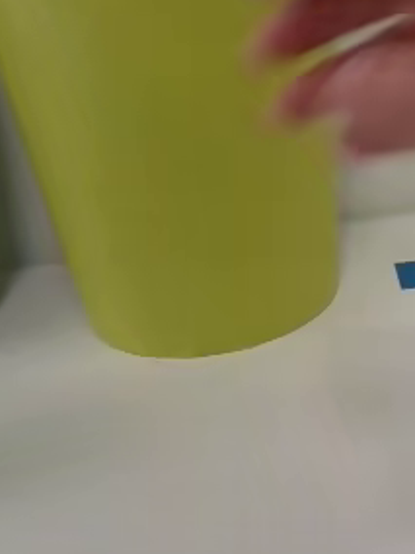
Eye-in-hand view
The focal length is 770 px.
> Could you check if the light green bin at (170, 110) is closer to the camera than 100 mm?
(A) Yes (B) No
B
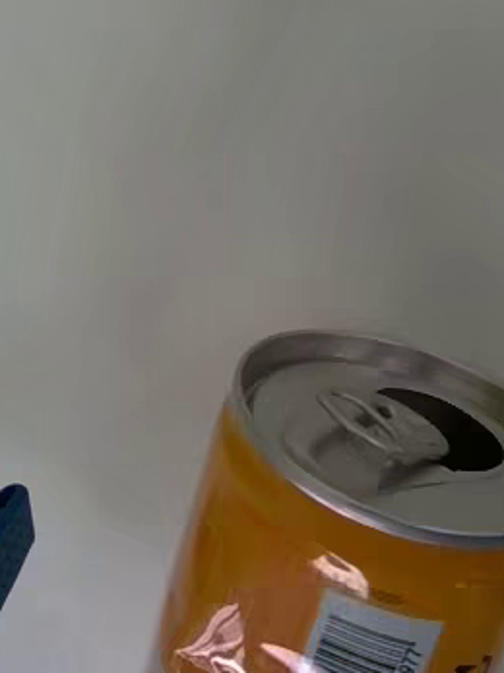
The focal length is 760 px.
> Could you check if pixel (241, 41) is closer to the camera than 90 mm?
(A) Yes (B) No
B
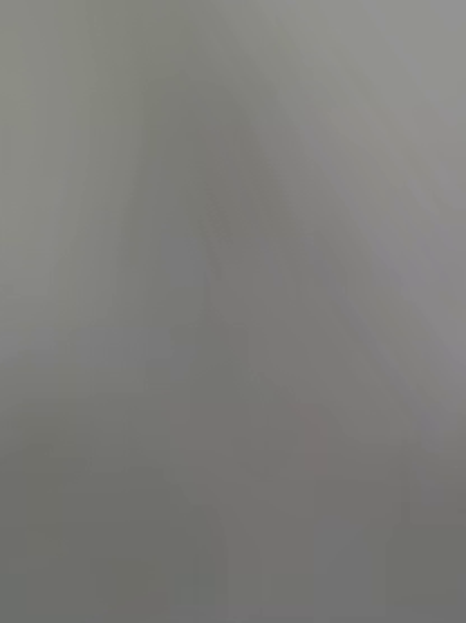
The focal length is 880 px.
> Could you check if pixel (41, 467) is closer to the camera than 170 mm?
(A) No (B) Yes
A
